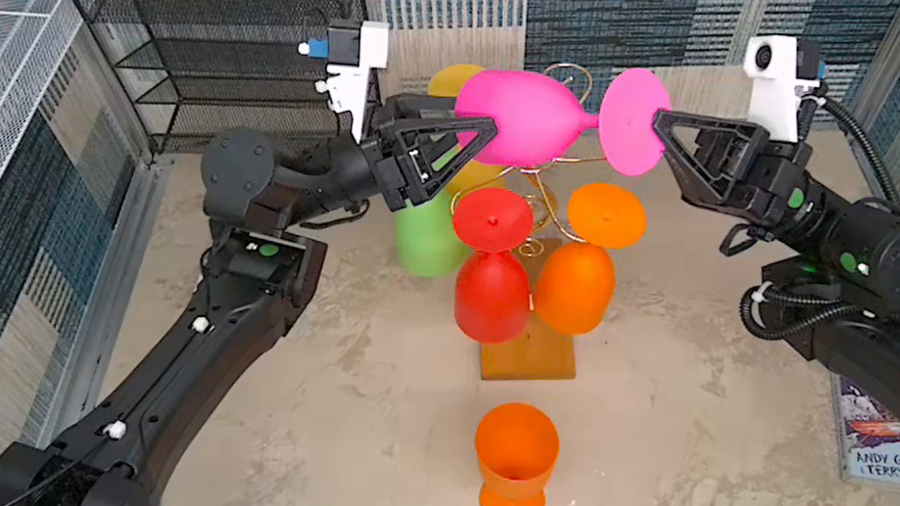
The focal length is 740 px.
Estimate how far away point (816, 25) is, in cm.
112.9
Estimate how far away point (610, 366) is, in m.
0.97
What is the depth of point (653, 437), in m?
0.92
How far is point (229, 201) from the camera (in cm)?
53.0
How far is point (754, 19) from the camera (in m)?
1.12
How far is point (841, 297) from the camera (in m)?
0.58
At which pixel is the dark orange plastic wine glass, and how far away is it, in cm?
(517, 447), 79.6 cm
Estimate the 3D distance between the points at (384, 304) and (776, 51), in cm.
65.1
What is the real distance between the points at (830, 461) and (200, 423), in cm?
73.8
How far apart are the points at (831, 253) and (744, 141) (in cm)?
10.8
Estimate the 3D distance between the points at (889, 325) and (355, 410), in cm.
62.1
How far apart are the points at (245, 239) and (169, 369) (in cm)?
14.3
